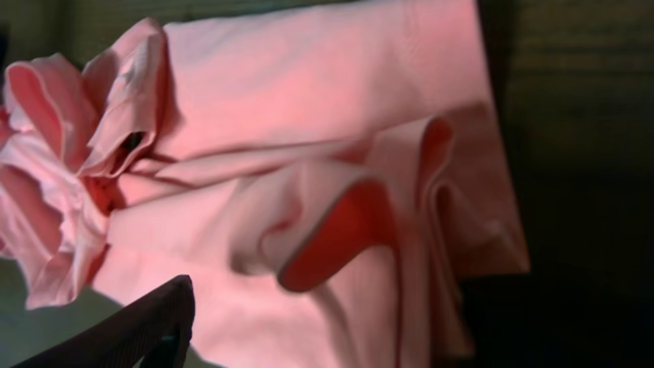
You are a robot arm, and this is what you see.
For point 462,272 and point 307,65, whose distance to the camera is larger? Point 307,65, it's more distant.
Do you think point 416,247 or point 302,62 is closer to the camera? I'd say point 416,247.
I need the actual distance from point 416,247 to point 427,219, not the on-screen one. They're about 0.8 cm apart.
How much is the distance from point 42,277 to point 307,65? The distance is about 21.3 cm.
